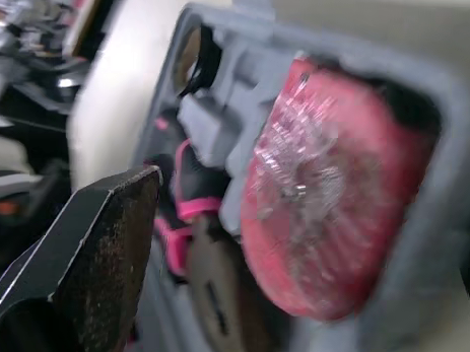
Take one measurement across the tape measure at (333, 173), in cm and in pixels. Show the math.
Physical size: about 5.7 cm
Edge pixels: (276, 303), (372, 88)
Size in the image = sqrt((372 - 276)^2 + (303 - 88)^2) = 235 px
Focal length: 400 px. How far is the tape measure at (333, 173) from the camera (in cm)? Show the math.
Distance from the camera = focal length * physical size / size in the image = 400 * 5.7 / 235 = 9.7 cm
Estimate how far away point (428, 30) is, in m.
0.10
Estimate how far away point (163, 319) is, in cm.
16.0
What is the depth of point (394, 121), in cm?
8.2
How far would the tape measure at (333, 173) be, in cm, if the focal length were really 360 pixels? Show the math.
Distance from the camera = focal length * physical size / size in the image = 360 * 5.7 / 235 = 8.7 cm
